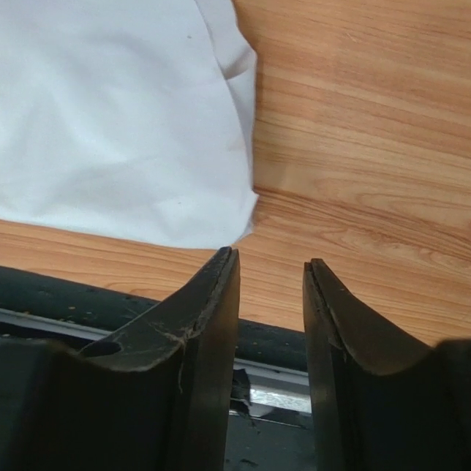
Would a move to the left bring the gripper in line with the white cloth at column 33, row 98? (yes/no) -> Yes.
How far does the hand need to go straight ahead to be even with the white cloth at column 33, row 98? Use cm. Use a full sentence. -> Along the gripper's pointing direction, the white cloth at column 33, row 98 lies ahead of the fingertips by 7.7 centimetres.
